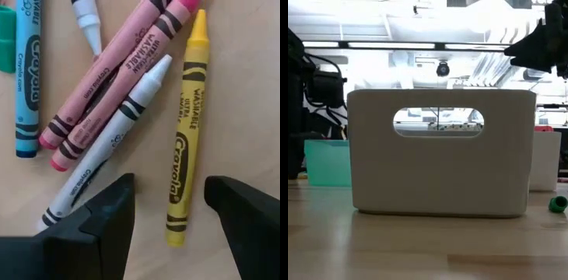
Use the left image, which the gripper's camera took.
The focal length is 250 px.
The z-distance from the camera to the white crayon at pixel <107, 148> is 4 inches.
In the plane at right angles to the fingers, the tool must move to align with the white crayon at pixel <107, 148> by 1 inch left and 1 inch up.
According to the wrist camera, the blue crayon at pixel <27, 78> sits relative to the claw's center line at 2 inches up.
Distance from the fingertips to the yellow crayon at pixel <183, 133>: 1 inch.
